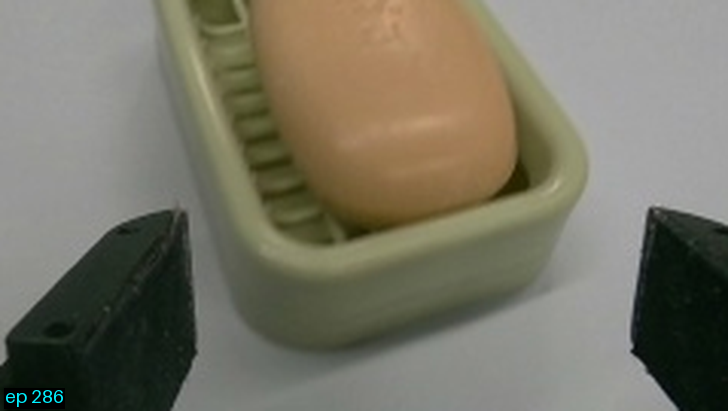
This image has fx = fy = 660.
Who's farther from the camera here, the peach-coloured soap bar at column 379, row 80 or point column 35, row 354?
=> peach-coloured soap bar at column 379, row 80
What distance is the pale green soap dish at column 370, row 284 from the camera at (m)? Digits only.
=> 0.144
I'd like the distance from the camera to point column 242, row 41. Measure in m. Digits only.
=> 0.199
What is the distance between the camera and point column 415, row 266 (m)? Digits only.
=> 0.145
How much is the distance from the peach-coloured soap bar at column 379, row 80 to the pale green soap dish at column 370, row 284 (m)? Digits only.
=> 0.045
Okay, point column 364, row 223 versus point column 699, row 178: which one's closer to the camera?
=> point column 364, row 223
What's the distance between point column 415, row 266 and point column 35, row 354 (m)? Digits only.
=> 0.092
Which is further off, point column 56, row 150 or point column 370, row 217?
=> point column 56, row 150
